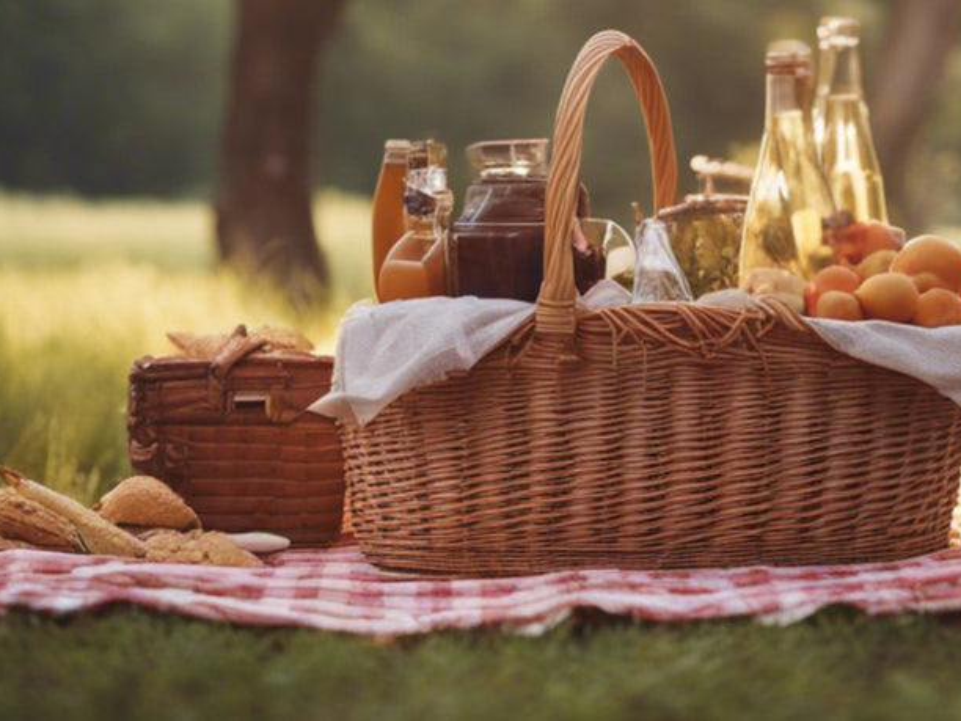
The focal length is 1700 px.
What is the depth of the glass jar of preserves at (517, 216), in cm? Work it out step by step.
Endpoints: (527, 139), (527, 302)
True span ≈ 29.0 cm
Span in pixels = 302 - 139 = 163 px
Depth = focal length · true span / span in pixels = 1700 · 29.0 / 163 = 302.5 cm
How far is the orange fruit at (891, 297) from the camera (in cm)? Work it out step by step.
Endpoints: (855, 294), (920, 294)
True span ≈ 11.3 cm
Span in pixels = 920 - 855 = 65 px
Depth = focal length · true span / span in pixels = 1700 · 11.3 / 65 = 295.5 cm
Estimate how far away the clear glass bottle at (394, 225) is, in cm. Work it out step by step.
Endpoints: (395, 138), (380, 292)
True span ≈ 30.6 cm
Span in pixels = √((395 - 380)² + (292 - 138)²) = 155 px
Depth = focal length · true span / span in pixels = 1700 · 30.6 / 155 = 335.6 cm
